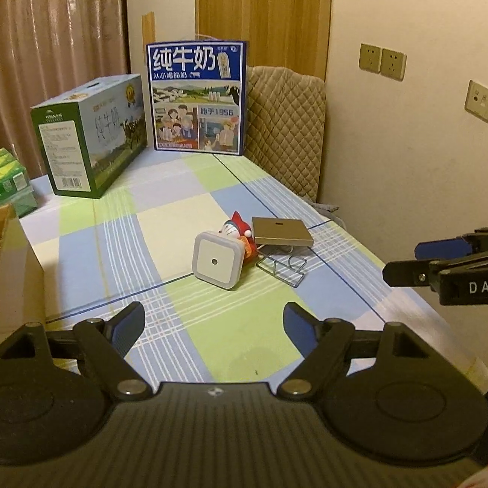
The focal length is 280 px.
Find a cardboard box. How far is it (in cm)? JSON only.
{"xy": [91, 130], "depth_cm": 45.8}
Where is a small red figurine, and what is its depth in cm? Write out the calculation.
Location: (235, 228)
Opposite edges: (227, 221), (256, 253)
Span in the image = sqrt((256 - 227)**2 + (253 - 221)**2) = 43 px
Actual span ~ 6.3 cm
Distance from the camera = focal length * actual span / span in the image = 280 * 6.3 / 43 = 41.0 cm
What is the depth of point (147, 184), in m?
0.569
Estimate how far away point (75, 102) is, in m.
0.399
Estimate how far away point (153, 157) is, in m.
0.667
